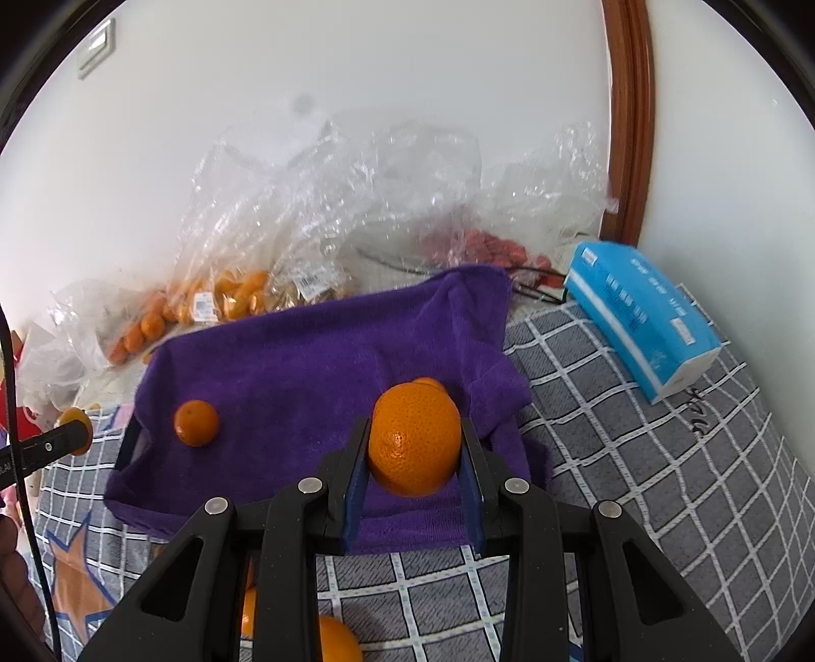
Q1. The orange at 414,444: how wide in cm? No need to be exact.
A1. Probably around 3 cm.

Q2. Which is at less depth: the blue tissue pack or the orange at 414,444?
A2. The closer one is the orange.

